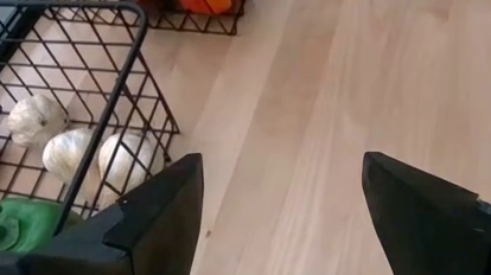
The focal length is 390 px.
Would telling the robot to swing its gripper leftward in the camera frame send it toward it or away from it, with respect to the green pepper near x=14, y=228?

Toward it

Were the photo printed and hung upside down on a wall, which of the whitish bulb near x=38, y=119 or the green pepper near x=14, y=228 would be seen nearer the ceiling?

The green pepper

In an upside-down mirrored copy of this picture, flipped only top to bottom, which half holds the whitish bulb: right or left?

Left

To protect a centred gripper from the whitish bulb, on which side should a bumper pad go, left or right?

Left

